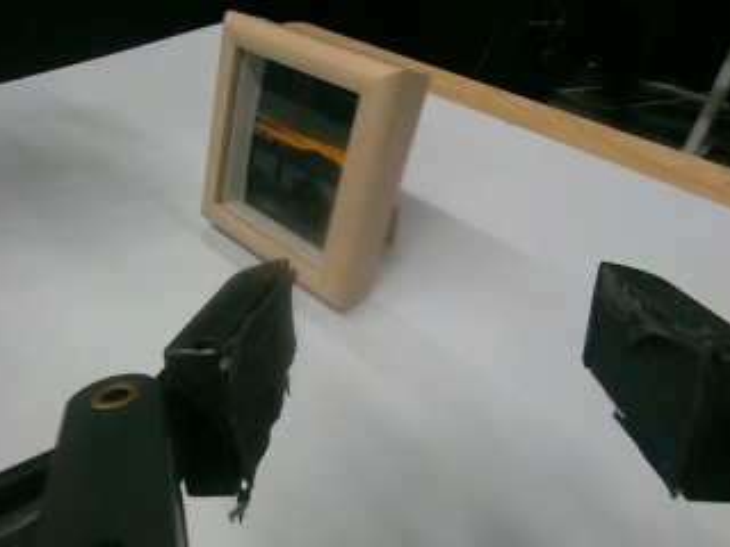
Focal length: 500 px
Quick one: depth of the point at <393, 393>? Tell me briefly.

From where the picture was taken, the point at <393, 393> is about 23.1 centimeters away.

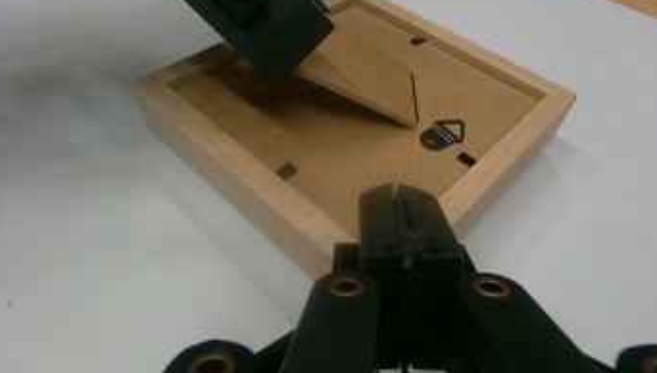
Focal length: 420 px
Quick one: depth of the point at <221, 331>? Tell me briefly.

From where the picture was taken, the point at <221, 331> is about 12.8 centimeters away.

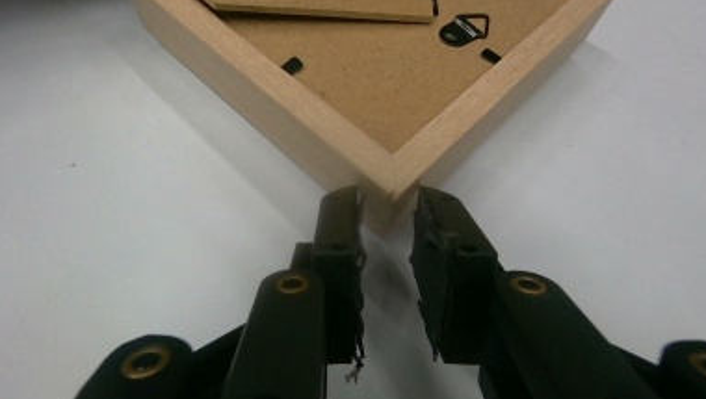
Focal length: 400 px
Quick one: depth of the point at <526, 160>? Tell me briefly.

From where the picture was taken, the point at <526, 160> is about 17.6 centimeters away.

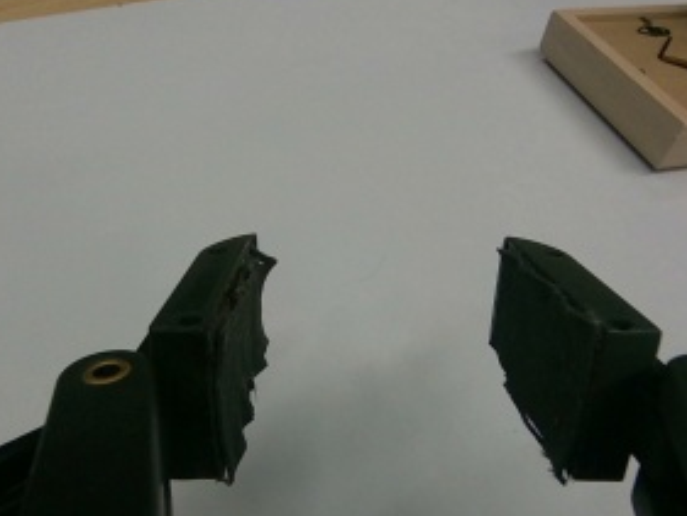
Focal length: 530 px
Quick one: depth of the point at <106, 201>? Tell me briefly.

From where the picture was taken, the point at <106, 201> is about 21.8 centimeters away.

